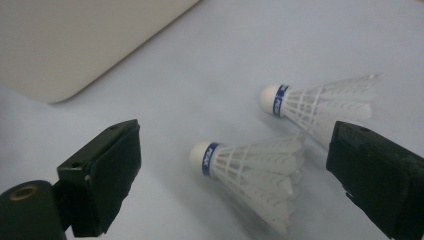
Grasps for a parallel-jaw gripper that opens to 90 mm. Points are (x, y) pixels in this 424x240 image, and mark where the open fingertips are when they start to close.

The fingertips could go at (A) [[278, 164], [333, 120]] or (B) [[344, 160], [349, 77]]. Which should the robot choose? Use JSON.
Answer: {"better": "B", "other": "finger_hits_object"}

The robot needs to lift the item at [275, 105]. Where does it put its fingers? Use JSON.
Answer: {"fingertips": [[318, 82], [328, 151]]}

